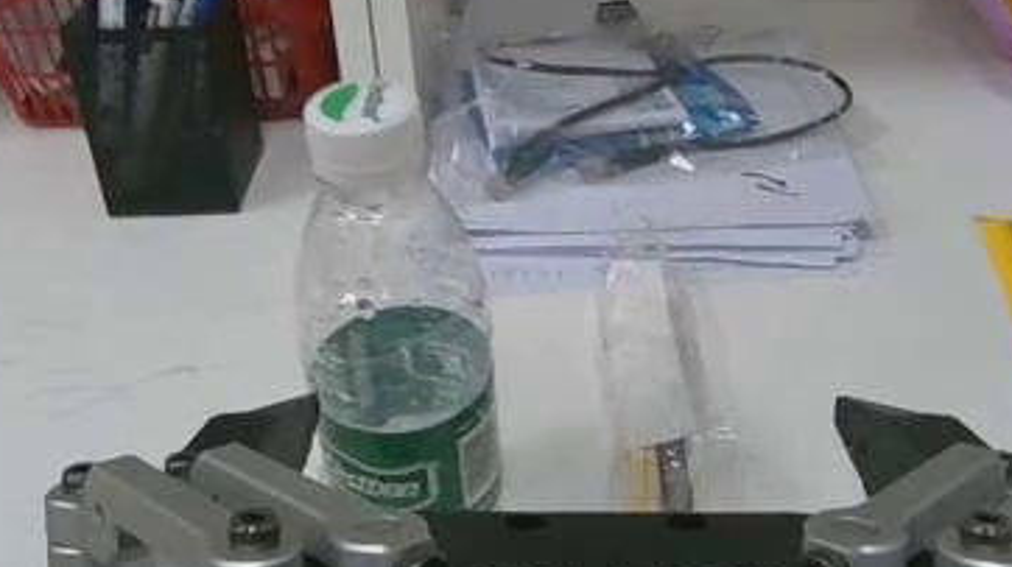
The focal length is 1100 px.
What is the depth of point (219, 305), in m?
0.52
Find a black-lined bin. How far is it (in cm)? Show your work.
Location: (169, 118)
Opposite edges: (83, 112), (248, 85)
Size in the image = √((248 − 83)² + (112 − 85)²) = 167 px
Actual size ≈ 8.6 cm
Depth = focal length × actual size ÷ size in the image = 1100 × 8.6 ÷ 167 = 56.6 cm
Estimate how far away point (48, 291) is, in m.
0.53
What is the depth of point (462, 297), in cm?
32.0
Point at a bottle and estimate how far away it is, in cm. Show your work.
Location: (392, 319)
Opposite edges: (300, 304), (481, 289)
Size in the image = √((481 − 300)² + (304 − 289)²) = 182 px
Actual size ≈ 5.2 cm
Depth = focal length × actual size ÷ size in the image = 1100 × 5.2 ÷ 182 = 31.4 cm
